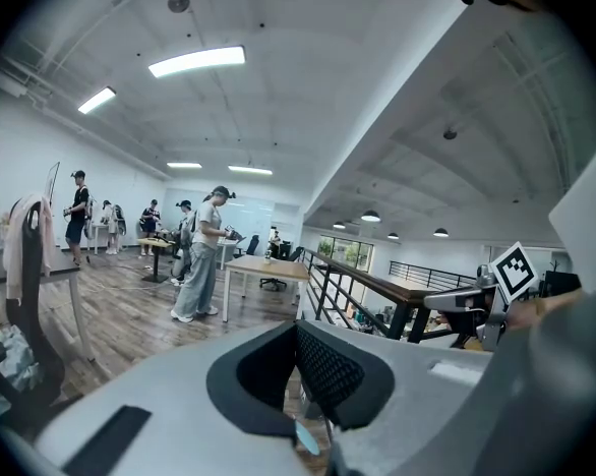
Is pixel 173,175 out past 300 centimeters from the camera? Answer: Yes
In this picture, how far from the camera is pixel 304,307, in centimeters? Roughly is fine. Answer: 243 centimeters
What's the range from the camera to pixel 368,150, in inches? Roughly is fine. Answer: 52 inches
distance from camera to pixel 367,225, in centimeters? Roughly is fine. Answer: 692 centimeters
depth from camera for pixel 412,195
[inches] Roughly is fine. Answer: 181 inches
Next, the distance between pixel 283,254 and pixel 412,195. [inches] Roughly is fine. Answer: 205 inches
